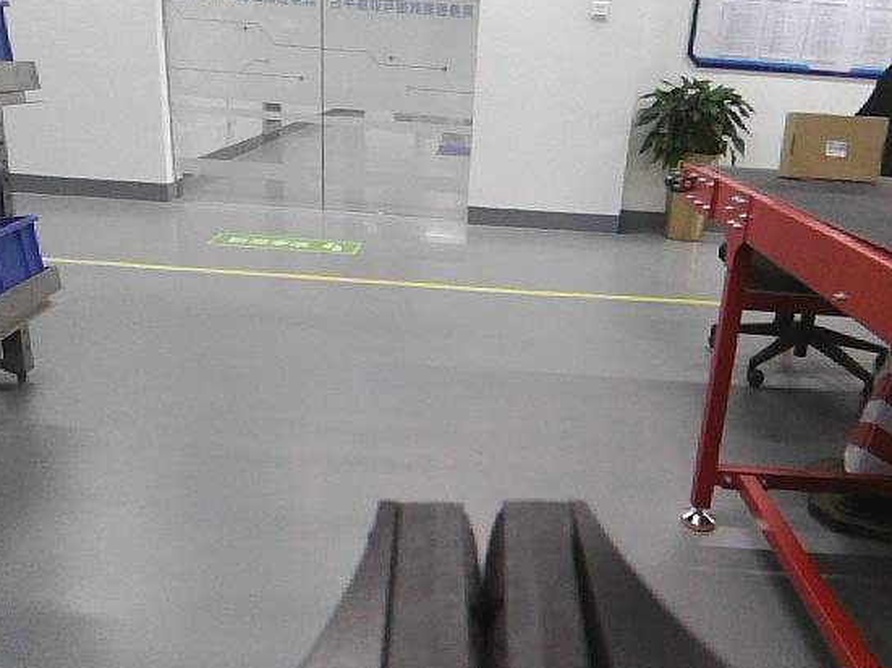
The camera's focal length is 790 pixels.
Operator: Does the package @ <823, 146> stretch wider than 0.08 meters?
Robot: Yes.
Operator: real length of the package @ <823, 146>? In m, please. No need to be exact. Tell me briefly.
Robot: Somewhere around 0.2 meters.
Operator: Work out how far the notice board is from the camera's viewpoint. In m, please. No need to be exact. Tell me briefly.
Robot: Estimated at 4.8 meters.
